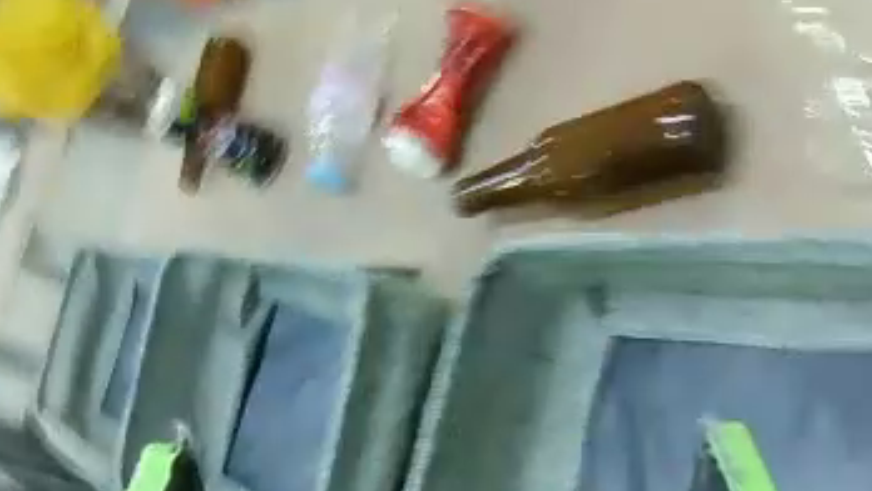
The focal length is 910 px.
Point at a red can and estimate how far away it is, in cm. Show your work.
Location: (452, 86)
Endpoints: (412, 167), (487, 11)
Span in the image = √((487 - 412)² + (167 - 11)²) = 173 px
Real span ≈ 12.8 cm
Distance = focal length × real span / span in the image = 910 × 12.8 / 173 = 67.3 cm
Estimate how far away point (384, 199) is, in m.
0.739
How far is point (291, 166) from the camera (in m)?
0.879
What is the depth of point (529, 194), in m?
0.552
